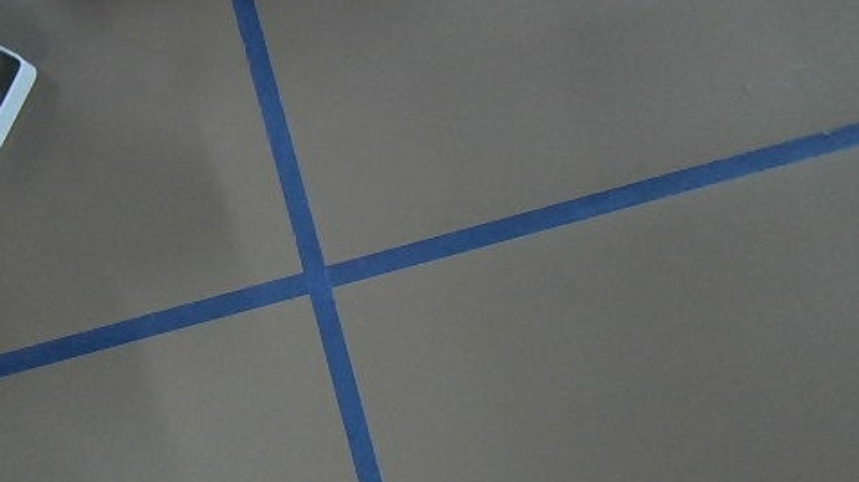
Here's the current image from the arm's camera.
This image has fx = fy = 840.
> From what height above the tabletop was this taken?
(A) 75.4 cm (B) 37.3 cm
(B) 37.3 cm
